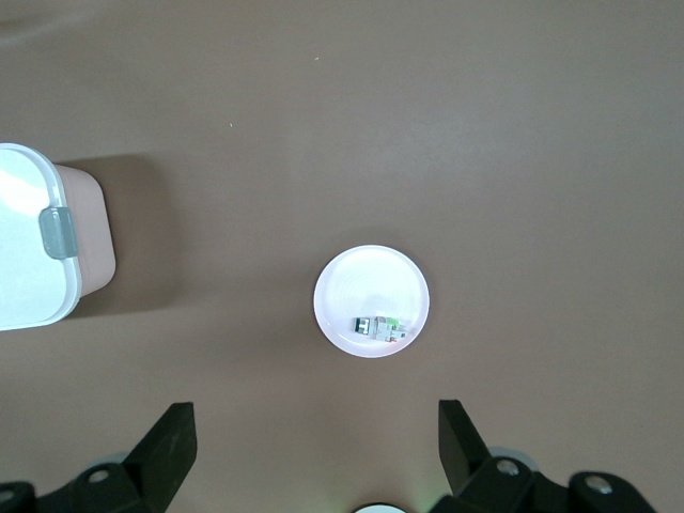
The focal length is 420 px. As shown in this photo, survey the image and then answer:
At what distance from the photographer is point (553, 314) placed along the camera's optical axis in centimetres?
66.9

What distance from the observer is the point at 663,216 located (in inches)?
25.21

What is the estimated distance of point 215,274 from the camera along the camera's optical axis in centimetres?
68.0

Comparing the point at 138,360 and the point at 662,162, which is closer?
the point at 662,162

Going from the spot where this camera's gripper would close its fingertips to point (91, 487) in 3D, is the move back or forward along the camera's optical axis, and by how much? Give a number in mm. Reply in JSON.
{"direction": "back", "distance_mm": 65}

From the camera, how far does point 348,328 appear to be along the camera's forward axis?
0.677 meters

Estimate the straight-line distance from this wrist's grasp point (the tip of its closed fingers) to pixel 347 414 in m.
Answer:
0.582

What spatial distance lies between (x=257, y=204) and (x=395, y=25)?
0.344 m

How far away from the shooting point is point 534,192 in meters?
0.643

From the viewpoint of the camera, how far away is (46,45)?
63.8cm

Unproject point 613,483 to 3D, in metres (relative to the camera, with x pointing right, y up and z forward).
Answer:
(0.062, -0.052, 0.094)

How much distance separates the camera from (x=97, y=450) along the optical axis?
2.413ft

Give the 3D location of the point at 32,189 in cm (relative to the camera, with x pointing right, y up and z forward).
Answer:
(-39.3, 8.6, 51.6)

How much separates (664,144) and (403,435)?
621mm

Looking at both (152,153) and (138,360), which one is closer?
(152,153)

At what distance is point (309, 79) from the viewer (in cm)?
63.1

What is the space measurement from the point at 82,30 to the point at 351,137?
446 millimetres

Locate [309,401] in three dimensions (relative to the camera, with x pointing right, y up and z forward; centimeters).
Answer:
(-6.0, -24.5, 70.7)

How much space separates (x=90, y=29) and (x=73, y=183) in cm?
25.7

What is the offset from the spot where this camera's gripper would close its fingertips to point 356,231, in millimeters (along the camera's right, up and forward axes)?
(30, 103, 499)

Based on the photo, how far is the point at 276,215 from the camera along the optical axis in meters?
0.663

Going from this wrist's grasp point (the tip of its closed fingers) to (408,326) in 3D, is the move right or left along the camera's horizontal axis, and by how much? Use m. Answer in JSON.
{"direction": "right", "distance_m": 0.114}

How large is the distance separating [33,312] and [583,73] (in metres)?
0.846

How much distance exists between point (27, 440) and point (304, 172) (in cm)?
69.2
